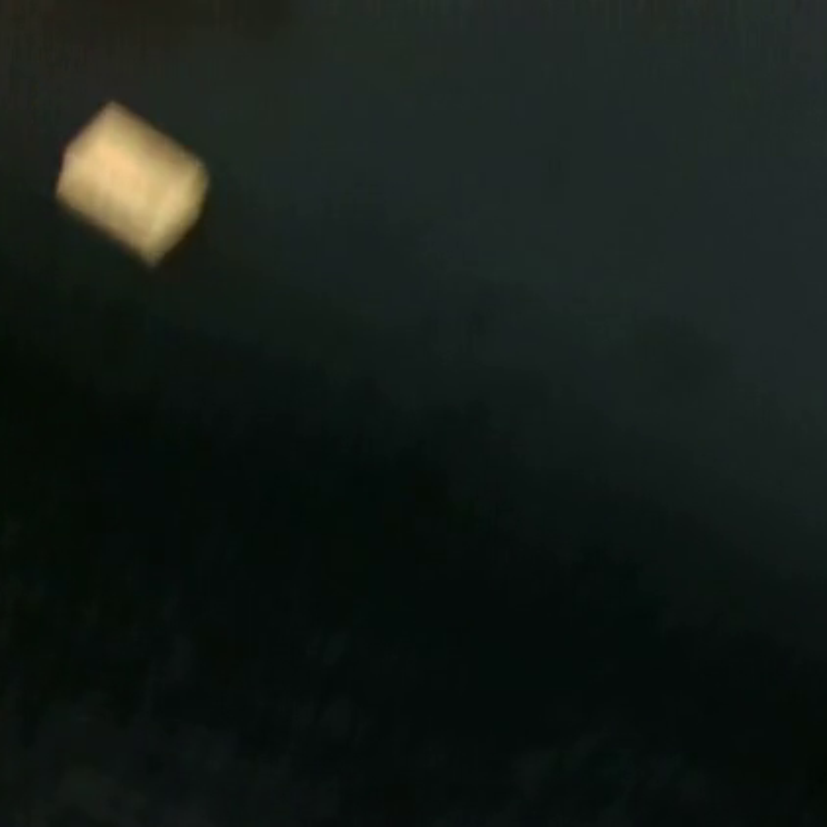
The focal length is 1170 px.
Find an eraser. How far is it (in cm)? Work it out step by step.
Position in the image: (128, 181)
Opposite edges: (100, 229), (165, 136)
Size in pixels = sqrt((165 - 100)^2 + (229 - 136)^2) = 113 px
Physical size ≈ 3.1 cm
Distance from the camera = focal length * physical size / size in pixels = 1170 * 3.1 / 113 = 32.1 cm
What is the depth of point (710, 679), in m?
0.323
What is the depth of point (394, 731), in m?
0.309
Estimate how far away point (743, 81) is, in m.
0.349
